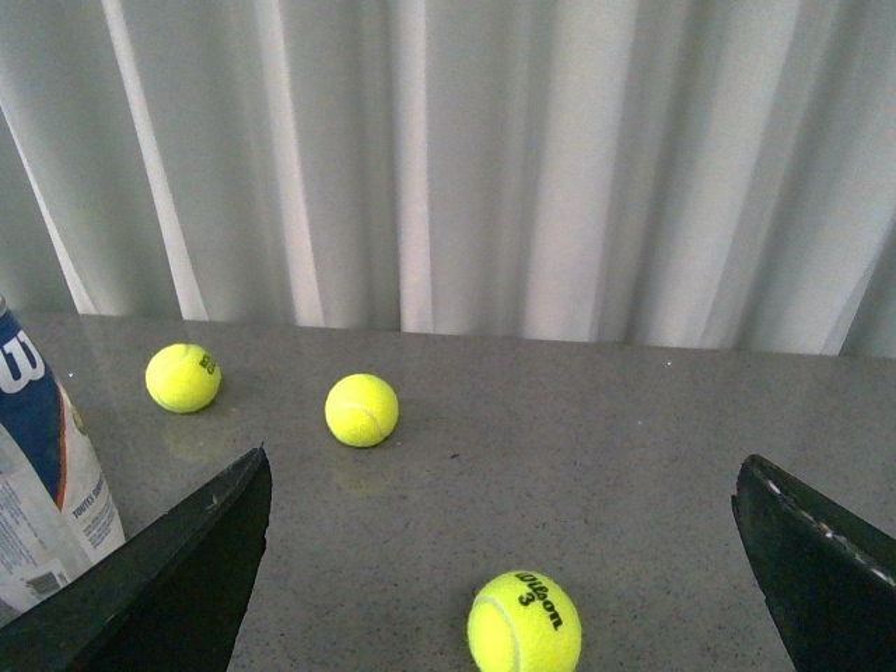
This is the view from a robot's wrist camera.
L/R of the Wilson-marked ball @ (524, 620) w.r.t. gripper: Right
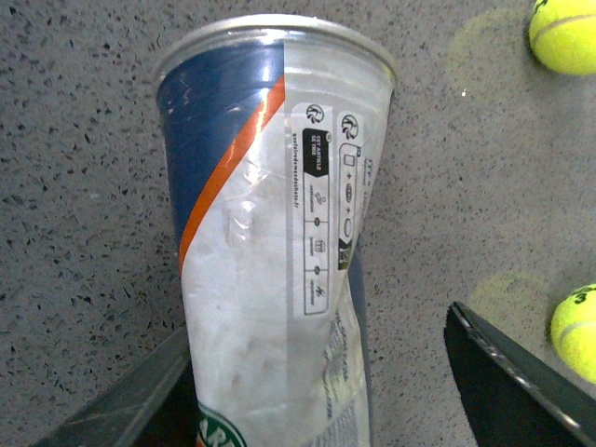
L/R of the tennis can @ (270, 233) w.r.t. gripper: Left
